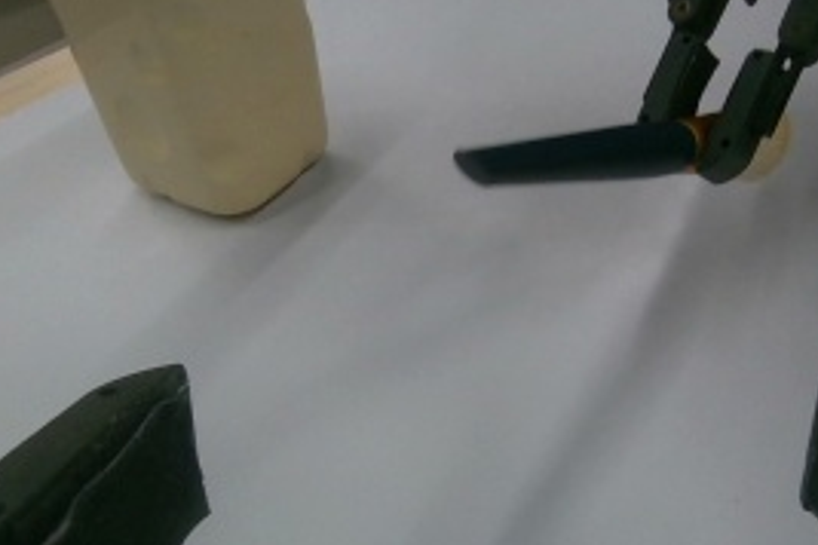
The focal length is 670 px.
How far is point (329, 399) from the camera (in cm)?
23.8
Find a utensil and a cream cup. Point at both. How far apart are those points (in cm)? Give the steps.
Utensil: pixel (577, 151), depth ≈ 18.3 cm
Cream cup: pixel (197, 84), depth ≈ 25.7 cm
Offset across the image ≈ 14.0 cm
Depth offset = 25.7 - 18.3 = 7.4 cm
Total distance = √(offset across the image² + depth offset²) = √(14.0² + 7.4²) = 15.8 cm
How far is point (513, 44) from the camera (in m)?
0.430
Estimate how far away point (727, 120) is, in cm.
20.8
